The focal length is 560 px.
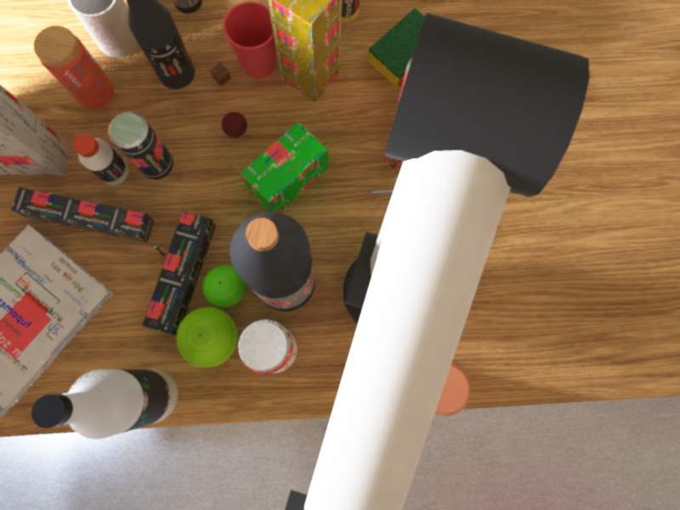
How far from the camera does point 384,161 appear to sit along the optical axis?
2.899ft

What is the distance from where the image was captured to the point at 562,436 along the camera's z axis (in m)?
1.389

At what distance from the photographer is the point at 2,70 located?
0.904 m

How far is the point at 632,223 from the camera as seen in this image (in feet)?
2.854

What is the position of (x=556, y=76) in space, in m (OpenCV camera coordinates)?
(0.129, -0.107, 0.331)

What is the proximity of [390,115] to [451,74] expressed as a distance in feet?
1.908

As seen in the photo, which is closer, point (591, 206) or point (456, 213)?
point (456, 213)

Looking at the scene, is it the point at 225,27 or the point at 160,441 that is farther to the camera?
the point at 160,441

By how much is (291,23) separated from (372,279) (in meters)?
0.464

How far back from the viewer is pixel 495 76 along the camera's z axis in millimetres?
331

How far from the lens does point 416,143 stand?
355mm

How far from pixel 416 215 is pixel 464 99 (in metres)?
0.079

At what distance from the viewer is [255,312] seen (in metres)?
0.831

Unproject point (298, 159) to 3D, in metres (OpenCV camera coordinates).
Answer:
(-0.059, -0.138, 0.801)

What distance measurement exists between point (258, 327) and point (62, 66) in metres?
0.459

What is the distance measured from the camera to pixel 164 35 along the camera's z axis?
771 millimetres

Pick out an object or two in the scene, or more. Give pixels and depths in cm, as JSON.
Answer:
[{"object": "cup", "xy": [252, 32], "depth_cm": 87.7}, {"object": "bottle", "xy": [109, 402], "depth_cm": 59.1}, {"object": "box", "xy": [82, 214], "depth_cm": 81.2}, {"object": "cube", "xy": [220, 74], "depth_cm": 88.5}]
